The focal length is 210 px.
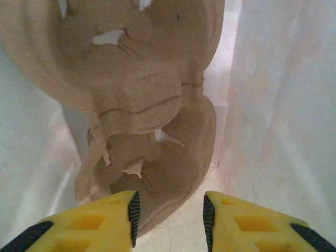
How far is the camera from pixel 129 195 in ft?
0.267

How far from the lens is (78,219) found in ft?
0.218

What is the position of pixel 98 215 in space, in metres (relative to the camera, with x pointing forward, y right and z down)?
(0.070, -0.024, 0.031)

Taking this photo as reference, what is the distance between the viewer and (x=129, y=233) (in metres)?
0.073

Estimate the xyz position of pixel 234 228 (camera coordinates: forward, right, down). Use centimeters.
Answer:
(6.0, 2.0, 3.0)

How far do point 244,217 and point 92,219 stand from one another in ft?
0.171

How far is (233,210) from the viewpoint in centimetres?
7.0

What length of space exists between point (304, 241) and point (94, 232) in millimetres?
57

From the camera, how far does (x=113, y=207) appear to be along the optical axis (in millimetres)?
73

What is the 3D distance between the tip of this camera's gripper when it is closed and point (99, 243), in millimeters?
44

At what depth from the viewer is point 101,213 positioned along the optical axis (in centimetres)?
6.9

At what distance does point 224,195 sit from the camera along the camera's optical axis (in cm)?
8.2

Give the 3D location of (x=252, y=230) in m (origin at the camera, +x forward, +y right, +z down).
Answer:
(0.069, 0.029, 0.036)

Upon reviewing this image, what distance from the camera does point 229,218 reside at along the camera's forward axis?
0.065 meters

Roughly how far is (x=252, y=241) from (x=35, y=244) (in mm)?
57

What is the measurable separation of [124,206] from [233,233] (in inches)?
1.47

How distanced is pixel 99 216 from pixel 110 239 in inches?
0.66

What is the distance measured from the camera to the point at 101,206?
0.240 feet
